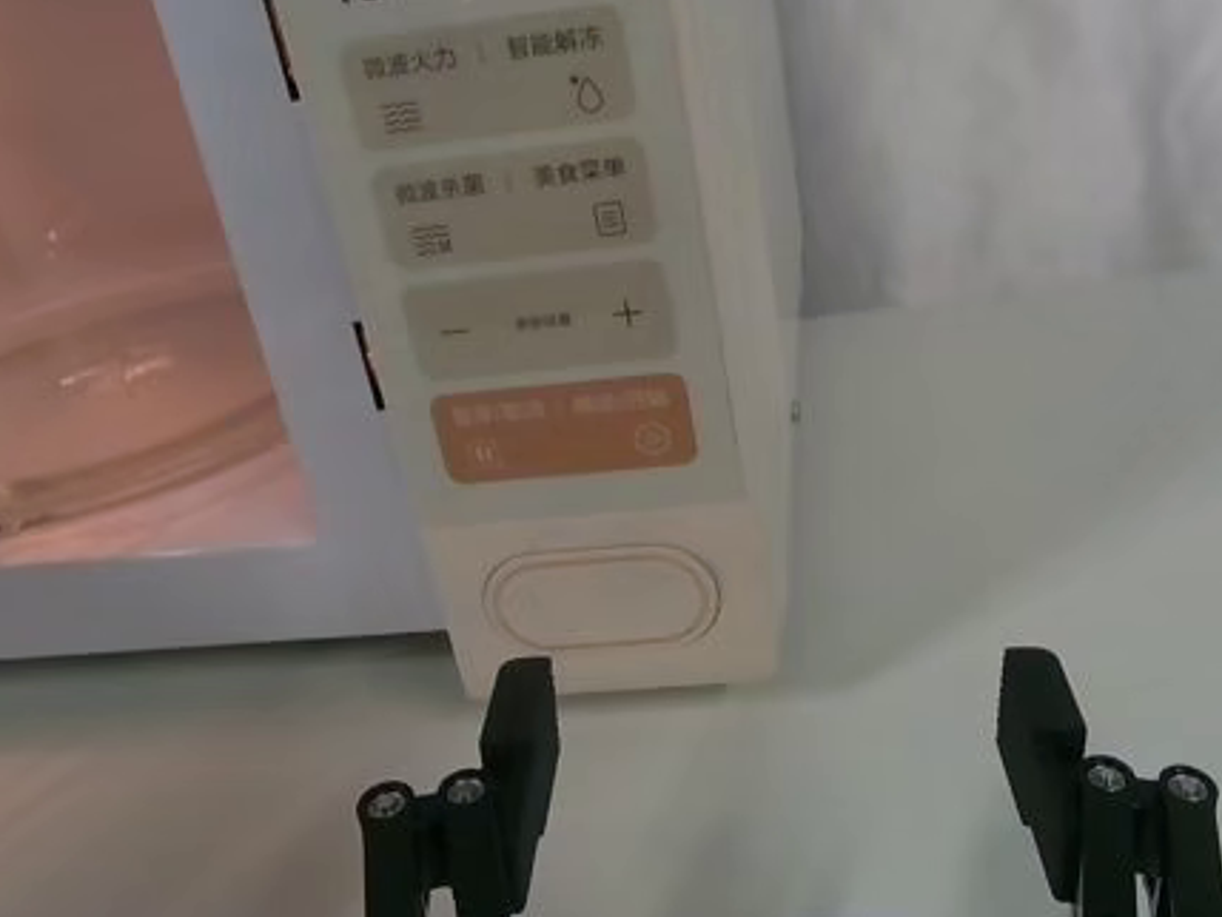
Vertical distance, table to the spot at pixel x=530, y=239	13.3 cm
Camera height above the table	20.1 cm
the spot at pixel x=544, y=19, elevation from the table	17.7 cm
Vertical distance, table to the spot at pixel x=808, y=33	11.7 cm
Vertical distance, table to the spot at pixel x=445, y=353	11.0 cm
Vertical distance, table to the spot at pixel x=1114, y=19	10.5 cm
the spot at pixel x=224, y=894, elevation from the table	0.0 cm
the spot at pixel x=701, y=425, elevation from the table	8.7 cm
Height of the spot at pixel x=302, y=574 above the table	3.6 cm
